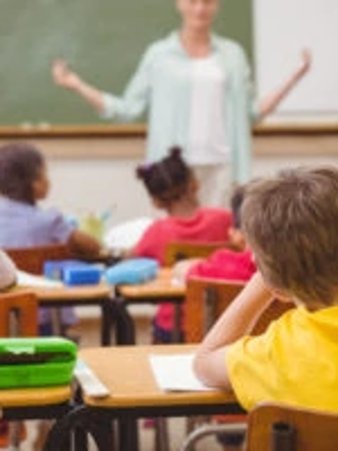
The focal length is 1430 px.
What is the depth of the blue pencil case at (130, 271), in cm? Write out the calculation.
Endpoints: (102, 274), (159, 269)
Real size ≈ 15.4 cm
Size in the image = √((159 - 102)² + (274 - 269)²) = 57 px
Distance = focal length · real size / size in the image = 1430 · 15.4 / 57 = 386.4 cm
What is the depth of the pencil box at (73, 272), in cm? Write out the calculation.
Endpoints: (43, 270), (103, 270)
Real size ≈ 16.7 cm
Size in the image = 103 - 43 = 60 px
Distance = focal length · real size / size in the image = 1430 · 16.7 / 60 = 398.0 cm
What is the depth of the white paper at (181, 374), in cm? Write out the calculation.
Endpoints: (148, 358), (214, 390)
Real size ≈ 12.2 cm
Size in the image = √((214 - 148)² + (390 - 358)²) = 73 px
Distance = focal length · real size / size in the image = 1430 · 12.2 / 73 = 239.0 cm
